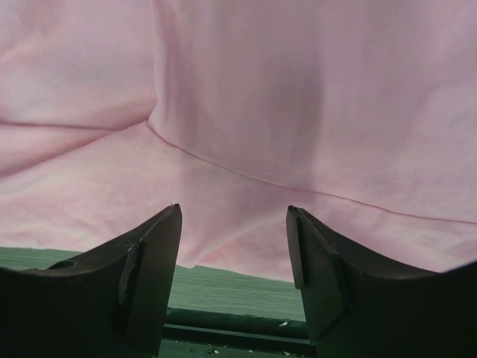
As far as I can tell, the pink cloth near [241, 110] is 156 millimeters from the camera.
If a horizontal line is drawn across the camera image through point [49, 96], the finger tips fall below it.
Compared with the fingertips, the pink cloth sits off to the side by 3 millimeters right.
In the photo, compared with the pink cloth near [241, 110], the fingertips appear lower.
